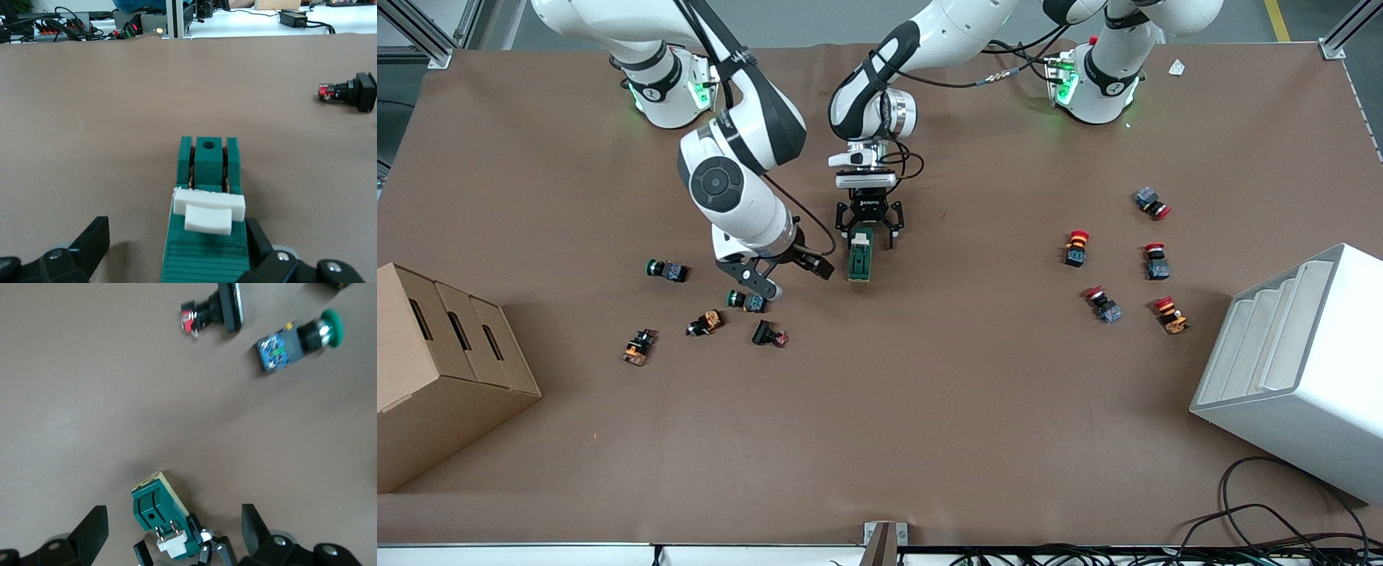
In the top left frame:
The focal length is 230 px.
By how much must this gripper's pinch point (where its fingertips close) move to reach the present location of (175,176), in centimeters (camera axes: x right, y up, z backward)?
(-0.3, 3.3, -3.8)

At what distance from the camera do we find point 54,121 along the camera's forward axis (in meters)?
0.285

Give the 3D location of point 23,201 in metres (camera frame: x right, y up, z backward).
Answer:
(-0.136, -0.047, -0.183)

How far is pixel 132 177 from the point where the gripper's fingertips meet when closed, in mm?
64

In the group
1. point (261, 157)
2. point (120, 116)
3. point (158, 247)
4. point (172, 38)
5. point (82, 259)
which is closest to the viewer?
point (82, 259)

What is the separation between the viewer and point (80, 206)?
17.9cm

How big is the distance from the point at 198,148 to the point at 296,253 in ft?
0.299

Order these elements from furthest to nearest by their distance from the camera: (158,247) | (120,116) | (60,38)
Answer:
(60,38) → (120,116) → (158,247)

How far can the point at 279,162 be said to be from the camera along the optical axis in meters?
0.214

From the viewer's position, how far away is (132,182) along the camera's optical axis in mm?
198

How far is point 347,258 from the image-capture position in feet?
0.463

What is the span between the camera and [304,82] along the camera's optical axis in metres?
0.359

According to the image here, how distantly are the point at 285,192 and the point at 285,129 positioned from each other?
0.096 meters

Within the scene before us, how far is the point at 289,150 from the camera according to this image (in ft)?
0.747

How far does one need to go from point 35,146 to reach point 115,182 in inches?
4.56

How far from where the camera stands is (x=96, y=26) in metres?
0.854

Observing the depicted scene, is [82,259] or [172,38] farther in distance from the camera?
[172,38]

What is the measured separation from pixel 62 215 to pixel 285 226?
0.541ft

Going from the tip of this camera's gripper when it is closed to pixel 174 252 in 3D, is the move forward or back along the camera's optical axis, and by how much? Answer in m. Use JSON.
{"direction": "back", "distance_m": 0.049}

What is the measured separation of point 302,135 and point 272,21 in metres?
0.786

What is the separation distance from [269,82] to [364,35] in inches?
16.85

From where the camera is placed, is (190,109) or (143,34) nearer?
(190,109)

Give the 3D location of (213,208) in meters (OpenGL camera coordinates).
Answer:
(0.012, -0.034, -0.118)

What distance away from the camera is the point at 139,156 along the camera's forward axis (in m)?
0.226

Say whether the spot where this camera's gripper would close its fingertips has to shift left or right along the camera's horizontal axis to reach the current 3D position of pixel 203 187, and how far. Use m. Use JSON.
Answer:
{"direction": "right", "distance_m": 0.018}

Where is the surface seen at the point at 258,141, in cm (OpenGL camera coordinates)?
(7.2, 0.3, -24.1)

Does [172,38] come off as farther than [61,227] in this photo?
Yes
